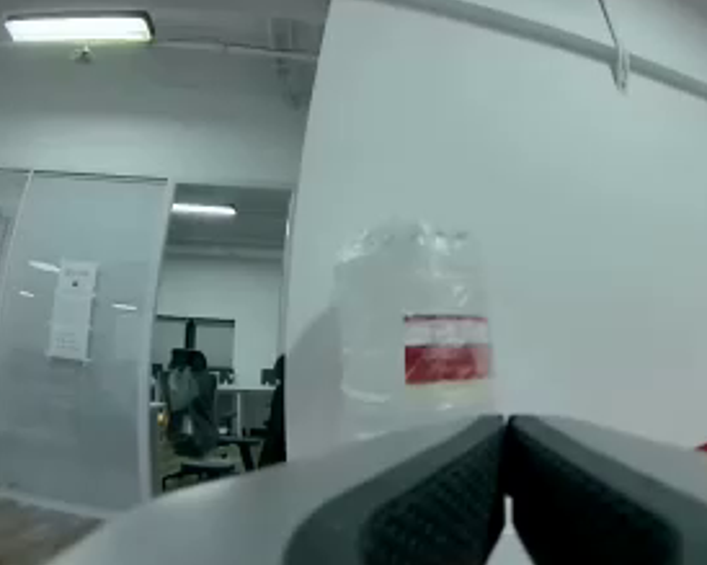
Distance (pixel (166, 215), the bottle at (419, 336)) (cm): 267.8
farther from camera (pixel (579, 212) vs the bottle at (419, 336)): pixel (579, 212)
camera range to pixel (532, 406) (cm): 81.7
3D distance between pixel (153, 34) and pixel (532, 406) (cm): 277.4
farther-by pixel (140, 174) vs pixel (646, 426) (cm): 196.9
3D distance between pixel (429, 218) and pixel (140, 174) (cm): 262.5
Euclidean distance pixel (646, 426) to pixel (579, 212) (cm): 62.3
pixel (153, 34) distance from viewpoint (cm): 215.7
